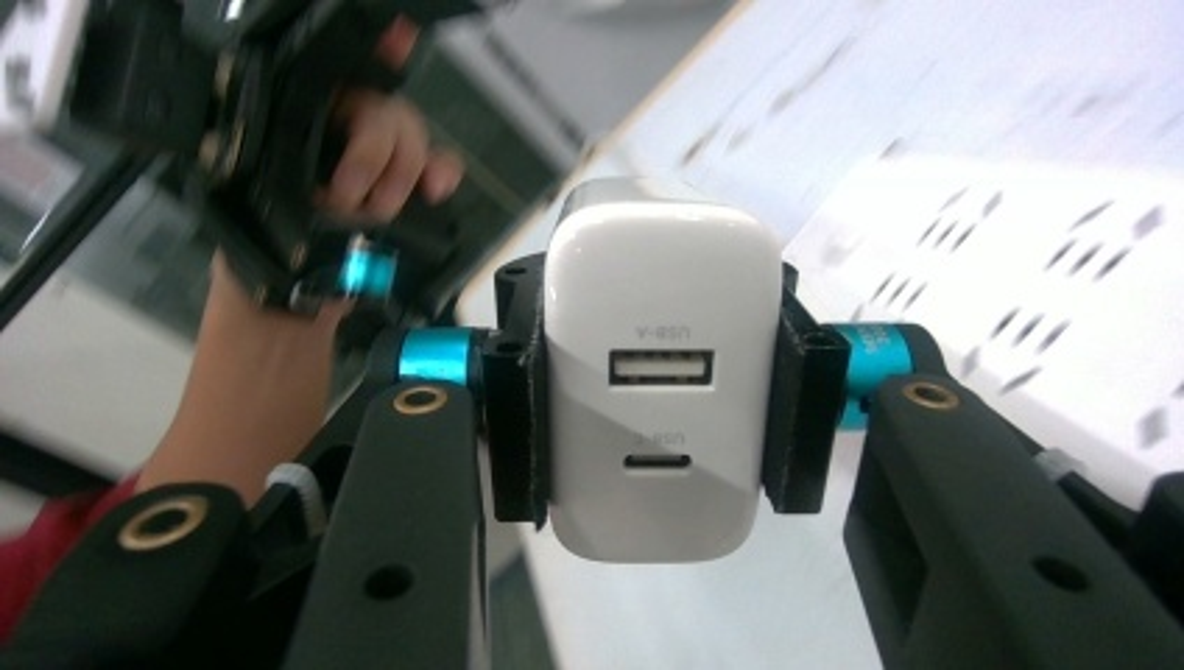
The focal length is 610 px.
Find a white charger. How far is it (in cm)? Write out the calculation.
Location: (663, 261)
Endpoints: (549, 362), (765, 386)
Size in the image = √((765 − 549)² + (386 − 362)²) = 217 px
Real size ≈ 3.2 cm
Depth = focal length × real size / size in the image = 610 × 3.2 / 217 = 9.0 cm
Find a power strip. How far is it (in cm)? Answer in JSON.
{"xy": [1017, 258], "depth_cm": 17.5}
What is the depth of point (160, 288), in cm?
240.2
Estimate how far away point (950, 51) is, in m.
0.30
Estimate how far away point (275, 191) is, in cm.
20.2
